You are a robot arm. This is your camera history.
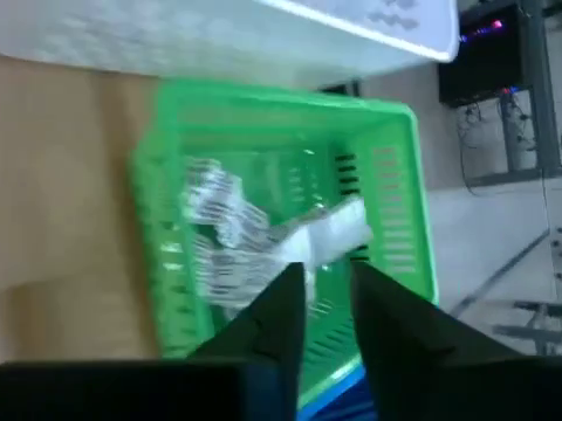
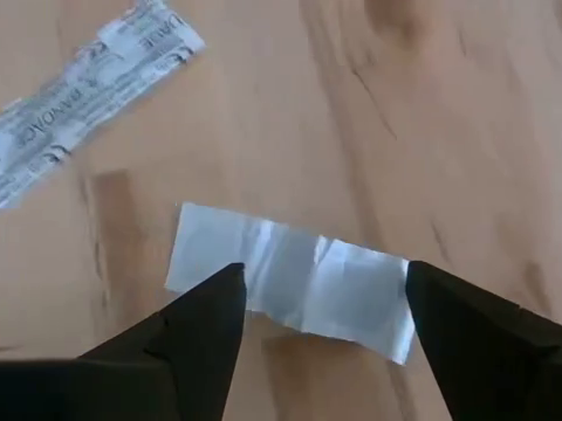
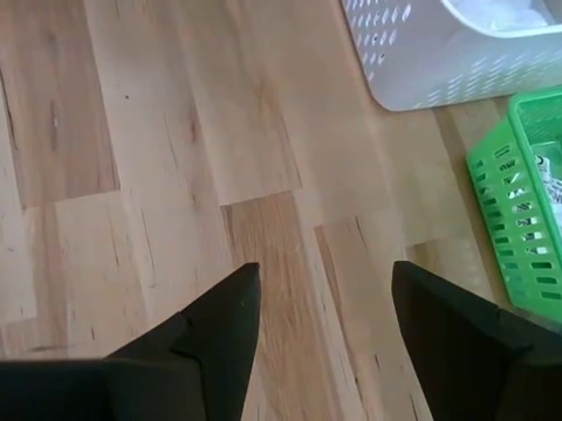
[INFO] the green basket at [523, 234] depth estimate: 0.175 m.
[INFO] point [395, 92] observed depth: 0.194 m.
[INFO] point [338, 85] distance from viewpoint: 0.215 m.
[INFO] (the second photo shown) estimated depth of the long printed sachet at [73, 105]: 0.131 m.
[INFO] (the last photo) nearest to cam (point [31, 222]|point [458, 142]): Point [31, 222].
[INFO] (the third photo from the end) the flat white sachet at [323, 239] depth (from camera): 0.187 m.
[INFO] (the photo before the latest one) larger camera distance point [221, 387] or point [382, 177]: Point [382, 177].
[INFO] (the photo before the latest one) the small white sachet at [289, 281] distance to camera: 0.114 m.
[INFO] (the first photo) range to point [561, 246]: 3.005 m.
